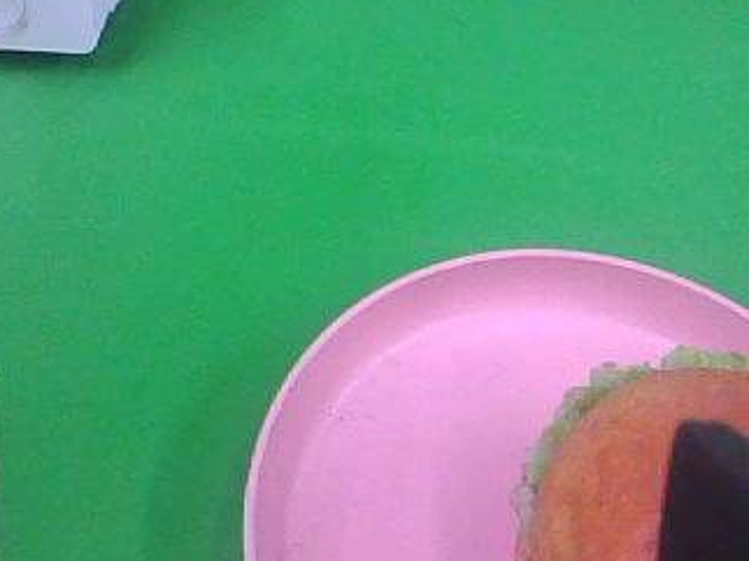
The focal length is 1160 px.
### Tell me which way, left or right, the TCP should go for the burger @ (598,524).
right

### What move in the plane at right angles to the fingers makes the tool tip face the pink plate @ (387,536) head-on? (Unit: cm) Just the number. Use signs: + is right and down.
(1.8, 15.5)

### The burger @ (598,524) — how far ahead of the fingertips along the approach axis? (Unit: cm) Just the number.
13.1

